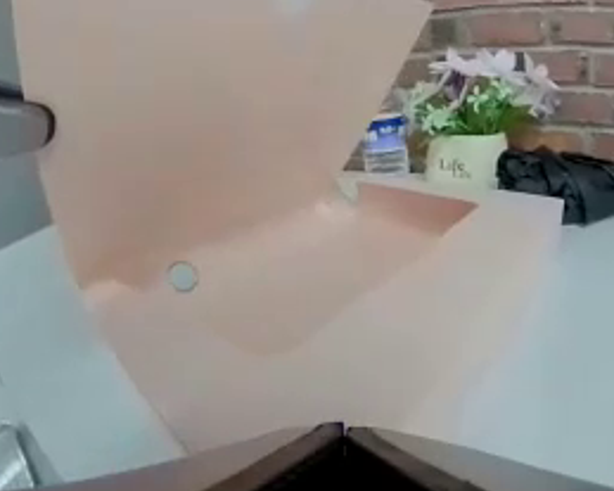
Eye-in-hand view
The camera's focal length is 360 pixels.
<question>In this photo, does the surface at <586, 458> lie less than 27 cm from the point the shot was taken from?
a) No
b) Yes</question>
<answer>b)</answer>
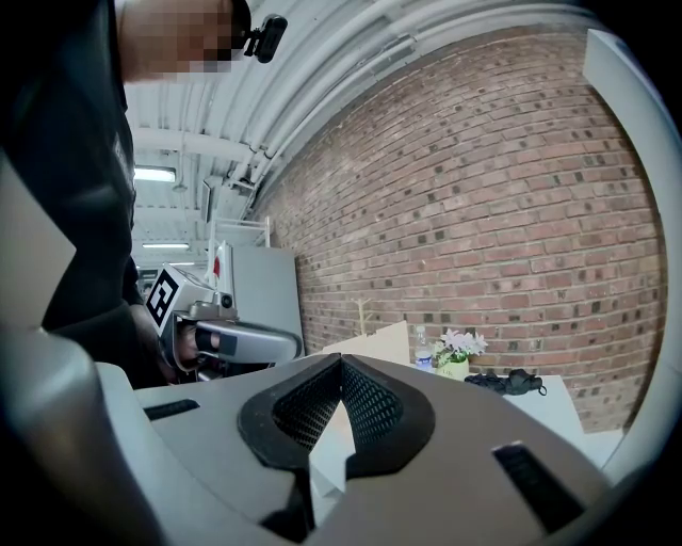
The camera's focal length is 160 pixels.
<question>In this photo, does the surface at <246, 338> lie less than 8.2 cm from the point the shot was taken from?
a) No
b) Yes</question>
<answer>a)</answer>
